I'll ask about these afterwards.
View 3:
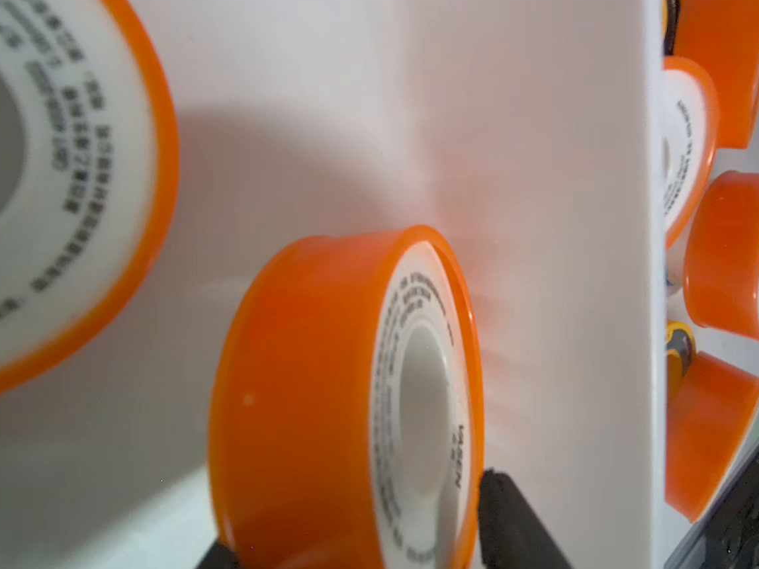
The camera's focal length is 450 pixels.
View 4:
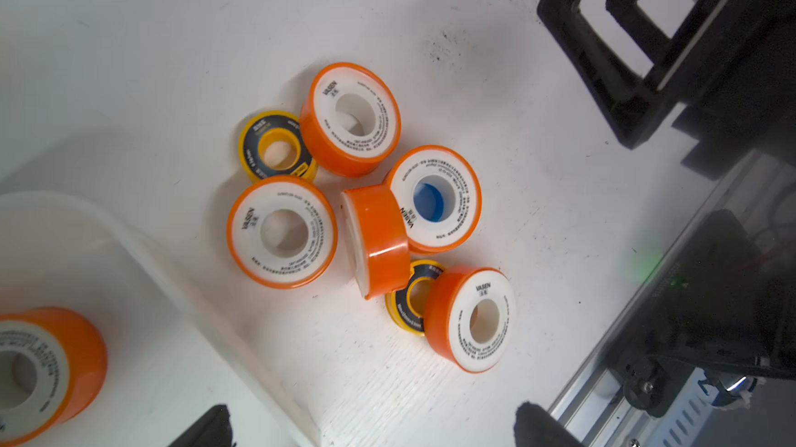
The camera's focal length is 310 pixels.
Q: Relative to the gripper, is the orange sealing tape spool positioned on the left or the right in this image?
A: left
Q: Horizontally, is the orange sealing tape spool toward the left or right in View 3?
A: right
